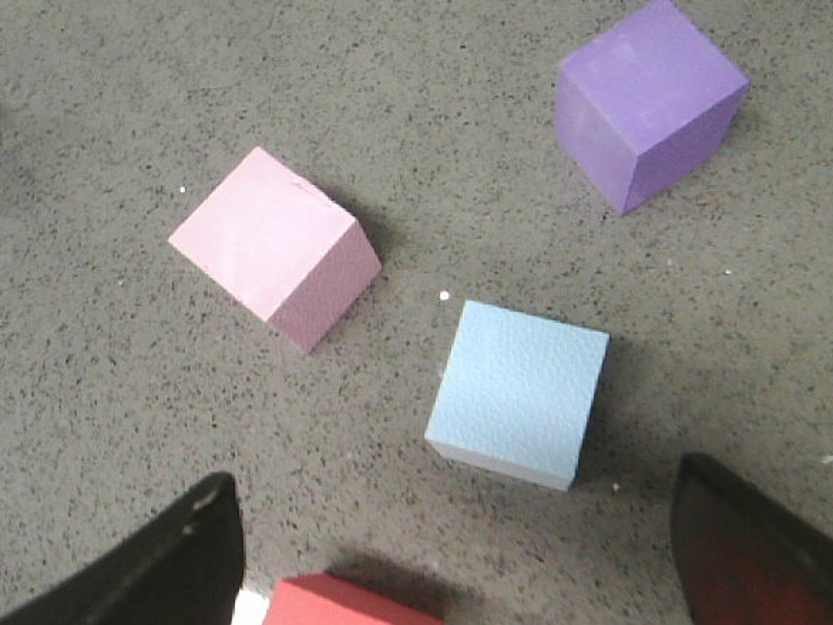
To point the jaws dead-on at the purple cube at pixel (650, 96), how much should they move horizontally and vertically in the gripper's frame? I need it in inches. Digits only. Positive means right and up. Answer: [3.2, 2.2]
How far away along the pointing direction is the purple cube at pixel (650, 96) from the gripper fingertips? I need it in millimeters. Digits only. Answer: 226
